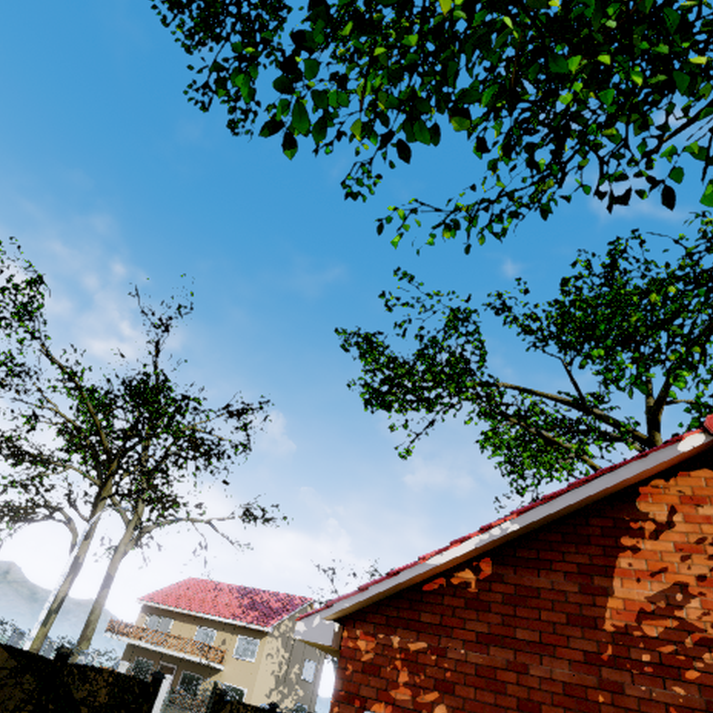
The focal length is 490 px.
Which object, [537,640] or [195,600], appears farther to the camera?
[195,600]

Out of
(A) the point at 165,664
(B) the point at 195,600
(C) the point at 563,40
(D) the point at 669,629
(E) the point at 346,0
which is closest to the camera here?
(E) the point at 346,0

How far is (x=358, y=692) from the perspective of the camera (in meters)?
6.78

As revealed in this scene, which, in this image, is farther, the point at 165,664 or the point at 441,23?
the point at 165,664

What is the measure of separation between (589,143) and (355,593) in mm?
7539

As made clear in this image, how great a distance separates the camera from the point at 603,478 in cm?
702

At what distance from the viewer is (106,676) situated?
1052 centimetres

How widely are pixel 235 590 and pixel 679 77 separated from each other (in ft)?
155

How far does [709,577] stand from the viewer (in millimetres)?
6228

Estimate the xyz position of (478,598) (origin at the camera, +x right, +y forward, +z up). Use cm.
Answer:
(162, 695, -327)

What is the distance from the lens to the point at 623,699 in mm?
5840

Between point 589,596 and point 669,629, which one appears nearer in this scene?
point 669,629

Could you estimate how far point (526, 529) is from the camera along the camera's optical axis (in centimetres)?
713

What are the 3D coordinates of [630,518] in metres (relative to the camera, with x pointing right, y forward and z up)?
(3.60, 6.88, -2.13)

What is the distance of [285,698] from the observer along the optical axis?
37.9 metres

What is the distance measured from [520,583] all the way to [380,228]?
222 inches

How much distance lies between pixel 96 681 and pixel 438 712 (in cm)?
801

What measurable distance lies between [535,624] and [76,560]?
31487mm

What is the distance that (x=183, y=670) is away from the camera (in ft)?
122

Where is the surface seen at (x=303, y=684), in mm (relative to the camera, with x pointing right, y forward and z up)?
(-4466, 40310, -26264)

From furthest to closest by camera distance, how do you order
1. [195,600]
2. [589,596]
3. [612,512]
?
[195,600] → [612,512] → [589,596]

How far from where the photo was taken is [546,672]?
6.22 metres

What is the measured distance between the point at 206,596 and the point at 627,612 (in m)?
43.0
